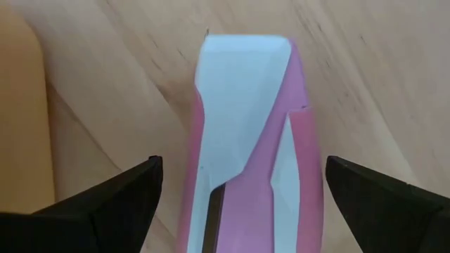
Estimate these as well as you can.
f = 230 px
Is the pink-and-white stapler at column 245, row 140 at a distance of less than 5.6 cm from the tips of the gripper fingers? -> Yes.
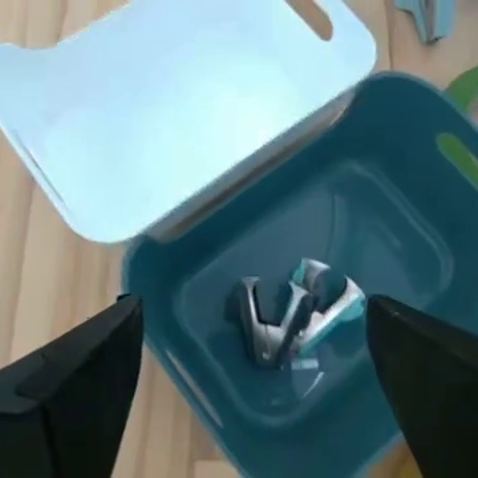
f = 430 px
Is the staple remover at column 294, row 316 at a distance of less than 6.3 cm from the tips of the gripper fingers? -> No.
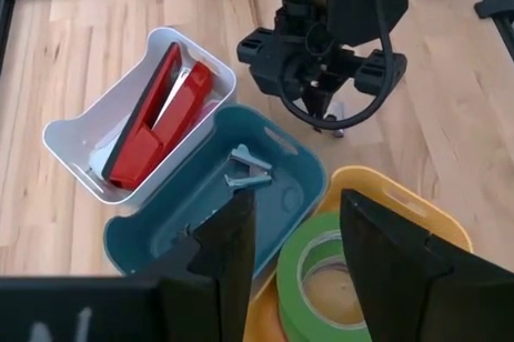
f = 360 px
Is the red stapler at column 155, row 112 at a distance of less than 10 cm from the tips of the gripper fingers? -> No.
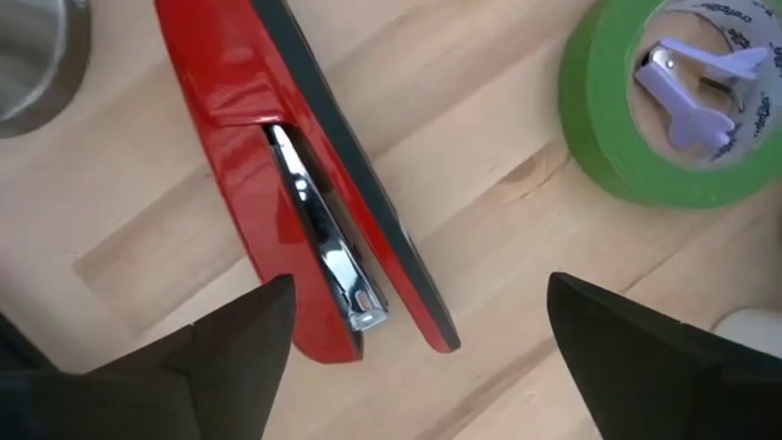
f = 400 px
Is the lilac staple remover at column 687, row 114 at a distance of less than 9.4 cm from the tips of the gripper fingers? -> No.
